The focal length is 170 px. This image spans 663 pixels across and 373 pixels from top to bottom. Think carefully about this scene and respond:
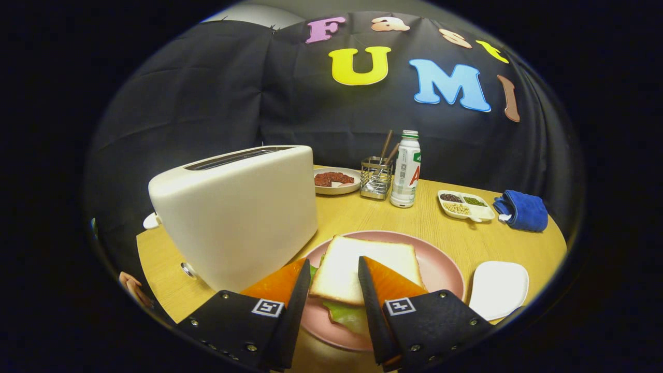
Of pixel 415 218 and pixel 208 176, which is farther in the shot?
pixel 415 218

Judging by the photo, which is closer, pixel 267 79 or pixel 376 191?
pixel 376 191

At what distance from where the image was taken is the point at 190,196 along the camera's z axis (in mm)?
91

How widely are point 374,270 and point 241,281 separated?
0.145 m

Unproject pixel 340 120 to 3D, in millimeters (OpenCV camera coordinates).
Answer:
(17, -397, 739)

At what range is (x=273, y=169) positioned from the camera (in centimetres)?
16.9

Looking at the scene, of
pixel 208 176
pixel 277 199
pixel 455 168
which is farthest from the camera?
pixel 455 168

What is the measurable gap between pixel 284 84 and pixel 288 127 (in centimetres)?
33.5

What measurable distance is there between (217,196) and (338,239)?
139mm

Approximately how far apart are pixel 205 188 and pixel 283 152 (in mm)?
108

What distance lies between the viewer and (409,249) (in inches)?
7.07

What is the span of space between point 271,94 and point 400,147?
0.949 metres

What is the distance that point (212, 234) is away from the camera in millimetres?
112

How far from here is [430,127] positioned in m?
0.584

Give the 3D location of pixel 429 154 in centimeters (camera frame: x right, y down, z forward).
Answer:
(38.8, -18.9, 62.5)

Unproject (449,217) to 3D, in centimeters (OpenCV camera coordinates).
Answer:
(26.6, 6.5, 33.4)

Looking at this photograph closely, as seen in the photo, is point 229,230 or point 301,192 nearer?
point 229,230

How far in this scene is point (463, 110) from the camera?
1.583 ft

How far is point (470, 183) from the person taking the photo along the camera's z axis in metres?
0.579

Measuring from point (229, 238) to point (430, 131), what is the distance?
755mm

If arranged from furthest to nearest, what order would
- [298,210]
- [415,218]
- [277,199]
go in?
[415,218]
[298,210]
[277,199]

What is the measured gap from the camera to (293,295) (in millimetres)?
81

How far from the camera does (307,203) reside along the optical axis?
245 mm
